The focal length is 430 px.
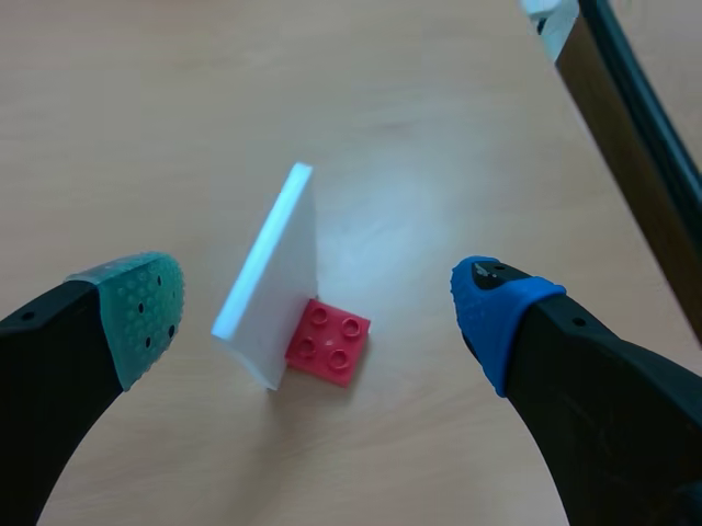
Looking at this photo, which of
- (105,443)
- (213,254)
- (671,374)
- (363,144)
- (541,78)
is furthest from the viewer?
(541,78)

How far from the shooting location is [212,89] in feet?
0.955

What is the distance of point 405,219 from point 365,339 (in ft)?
0.243

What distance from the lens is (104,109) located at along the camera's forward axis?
11.14 inches

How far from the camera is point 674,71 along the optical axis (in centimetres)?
29.8

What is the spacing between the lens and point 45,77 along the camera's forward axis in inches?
11.58

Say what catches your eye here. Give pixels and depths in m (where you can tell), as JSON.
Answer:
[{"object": "red brick", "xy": [330, 343], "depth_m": 0.207}, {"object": "white card", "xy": [269, 279]}]

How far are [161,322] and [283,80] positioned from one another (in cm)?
22.5

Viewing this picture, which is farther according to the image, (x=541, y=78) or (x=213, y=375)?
(x=541, y=78)

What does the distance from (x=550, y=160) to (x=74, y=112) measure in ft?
1.024

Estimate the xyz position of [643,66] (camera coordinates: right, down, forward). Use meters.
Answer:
(0.202, -0.138, 0.300)

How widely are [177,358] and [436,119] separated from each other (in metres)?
0.212

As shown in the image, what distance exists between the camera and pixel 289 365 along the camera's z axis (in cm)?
21.3

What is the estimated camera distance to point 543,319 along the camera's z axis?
0.300ft

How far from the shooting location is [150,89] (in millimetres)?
290

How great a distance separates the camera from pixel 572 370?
0.270 ft

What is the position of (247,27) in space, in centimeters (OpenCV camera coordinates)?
(-8.2, -17.4, 31.7)

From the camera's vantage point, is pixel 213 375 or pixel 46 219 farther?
pixel 46 219
